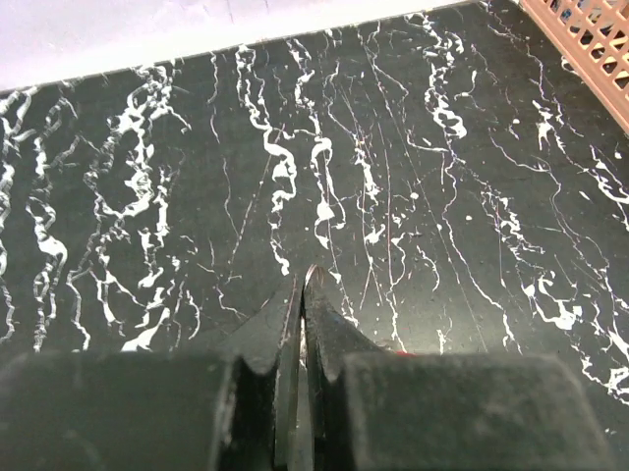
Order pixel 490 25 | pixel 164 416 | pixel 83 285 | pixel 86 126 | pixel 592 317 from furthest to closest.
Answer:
pixel 490 25 > pixel 86 126 > pixel 83 285 > pixel 592 317 > pixel 164 416

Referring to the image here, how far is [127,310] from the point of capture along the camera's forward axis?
0.307 metres

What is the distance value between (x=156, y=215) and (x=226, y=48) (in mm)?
237

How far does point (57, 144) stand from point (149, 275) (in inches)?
7.97

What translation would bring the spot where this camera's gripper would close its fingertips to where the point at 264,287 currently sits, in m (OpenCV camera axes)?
(-0.032, 0.021, 0.158)

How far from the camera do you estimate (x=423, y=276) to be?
302mm

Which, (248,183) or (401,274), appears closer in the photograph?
(401,274)

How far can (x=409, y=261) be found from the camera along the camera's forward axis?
0.309 metres

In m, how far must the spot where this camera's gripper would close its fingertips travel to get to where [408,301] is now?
0.167

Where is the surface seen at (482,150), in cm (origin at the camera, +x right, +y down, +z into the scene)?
(16.2, -8.2, 35.6)

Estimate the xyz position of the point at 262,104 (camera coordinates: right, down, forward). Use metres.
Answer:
(-0.047, -0.142, 0.407)

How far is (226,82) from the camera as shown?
0.428 m

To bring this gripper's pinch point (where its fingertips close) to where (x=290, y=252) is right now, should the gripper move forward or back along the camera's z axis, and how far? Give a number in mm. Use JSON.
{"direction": "forward", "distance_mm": 171}

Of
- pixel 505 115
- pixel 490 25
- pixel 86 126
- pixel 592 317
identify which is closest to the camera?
pixel 592 317

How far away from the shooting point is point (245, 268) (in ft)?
1.040

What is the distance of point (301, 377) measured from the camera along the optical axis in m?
0.272

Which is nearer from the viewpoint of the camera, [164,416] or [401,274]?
[164,416]

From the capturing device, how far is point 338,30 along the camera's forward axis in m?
0.458

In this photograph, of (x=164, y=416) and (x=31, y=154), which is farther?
(x=31, y=154)

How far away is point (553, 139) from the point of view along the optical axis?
35.6cm

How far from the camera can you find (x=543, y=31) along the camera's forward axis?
42.8cm

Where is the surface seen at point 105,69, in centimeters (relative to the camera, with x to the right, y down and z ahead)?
(-24.1, -20.3, 45.6)

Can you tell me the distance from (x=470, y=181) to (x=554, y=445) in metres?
0.343

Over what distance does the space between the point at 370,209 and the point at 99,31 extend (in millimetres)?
380

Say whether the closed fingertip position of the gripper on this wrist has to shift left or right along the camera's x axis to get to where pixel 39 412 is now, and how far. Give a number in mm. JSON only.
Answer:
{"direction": "left", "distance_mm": 20}

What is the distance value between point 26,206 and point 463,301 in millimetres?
403

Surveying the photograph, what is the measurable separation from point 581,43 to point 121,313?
50.7cm
